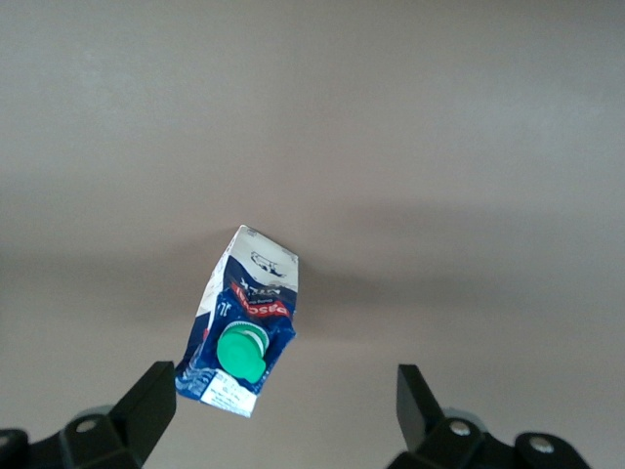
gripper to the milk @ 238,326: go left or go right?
Left
